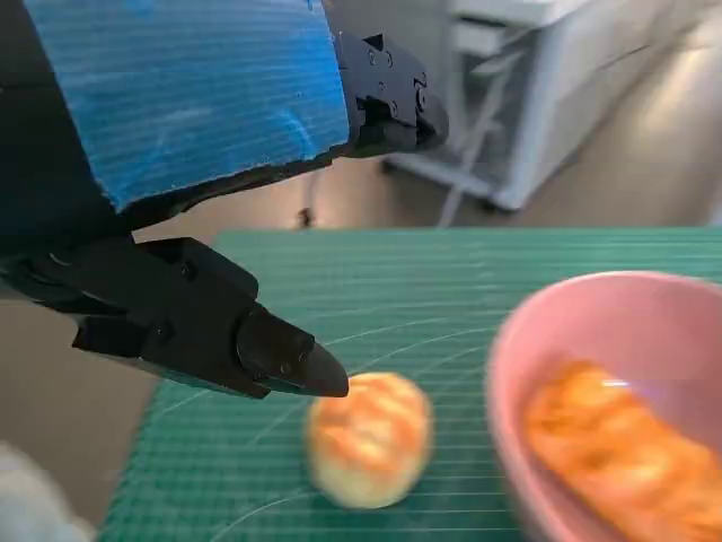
1. I want the one farther from the camera, the bun seen at (369, 438) or the bowl seen at (587, 340).
I'd go with the bowl.
2. I want the one farther from the camera, the spot at pixel (328, 452) or the spot at pixel (583, 346).
I'd go with the spot at pixel (583, 346).
3. I want the one farther from the camera, the spot at pixel (587, 456) or the spot at pixel (290, 499).
I'd go with the spot at pixel (290, 499).
4. I want the one farther from the camera, the spot at pixel (367, 281) or the spot at pixel (232, 417).
I'd go with the spot at pixel (367, 281).
5. What is the direct line distance between the bun seen at (369, 438) and the spot at pixel (290, 499)?
About 7.2 cm.
6. Give an estimate of the distance between the bowl seen at (587, 340) and the spot at pixel (232, 417).
They're about 23.7 cm apart.
7. please estimate depth for the spot at pixel (621, 232)
Roughly 45.9 cm from the viewpoint.
